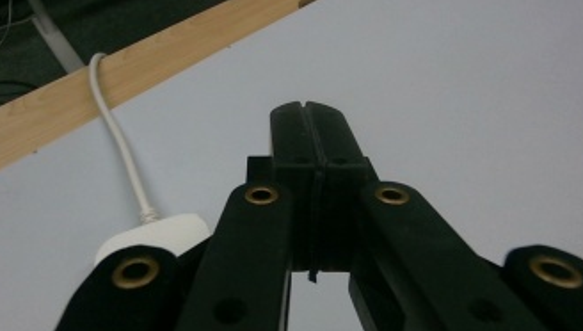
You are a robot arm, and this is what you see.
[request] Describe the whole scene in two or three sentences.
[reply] A black gripper with closed jaws and brass-coloured rings at its joints reaches over a pale, mostly empty table. To the left, partly hidden by the gripper, is a white object with a cable that runs over the table's wooden edge. Beyond the edge is a dark green floor.
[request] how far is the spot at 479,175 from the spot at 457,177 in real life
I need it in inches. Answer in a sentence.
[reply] The spot at 457,177 and the spot at 479,175 are 0.7 inches apart.
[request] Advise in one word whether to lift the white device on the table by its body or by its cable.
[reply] Body
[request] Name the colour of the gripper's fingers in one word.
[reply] Black
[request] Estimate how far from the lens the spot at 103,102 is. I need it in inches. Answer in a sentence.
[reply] The camera is separated from the spot at 103,102 by 12.9 inches.
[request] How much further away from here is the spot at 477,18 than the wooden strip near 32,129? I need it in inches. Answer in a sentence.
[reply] The additional distance from the camera to the spot at 477,18, beyond the wooden strip near 32,129, is 3.8 inches.
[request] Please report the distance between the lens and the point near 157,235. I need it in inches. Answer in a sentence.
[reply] The distance between the lens and the point near 157,235 is 8.8 inches.
